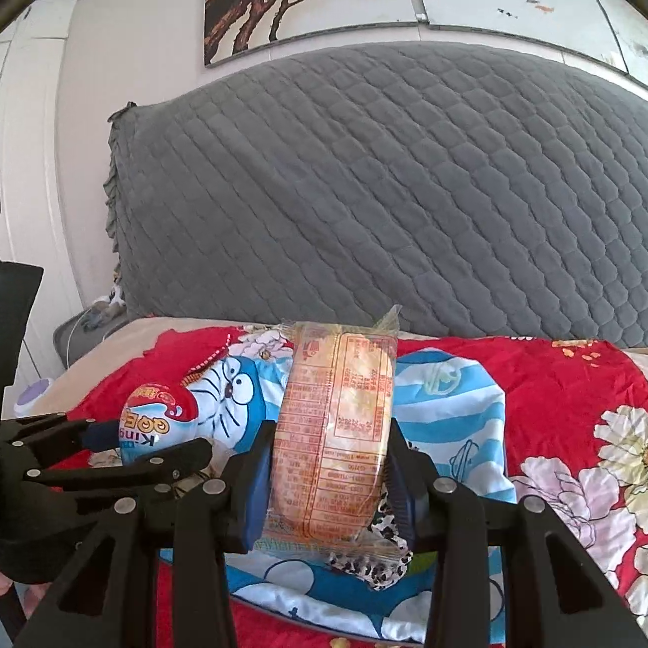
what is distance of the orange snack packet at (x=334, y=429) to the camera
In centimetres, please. 9.6 cm
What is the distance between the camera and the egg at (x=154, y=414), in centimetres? 14.6 cm
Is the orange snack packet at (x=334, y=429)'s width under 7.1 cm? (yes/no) Yes
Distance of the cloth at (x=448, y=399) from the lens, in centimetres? 25.2 cm
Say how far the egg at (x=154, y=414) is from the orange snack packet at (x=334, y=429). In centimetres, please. 11.1 cm
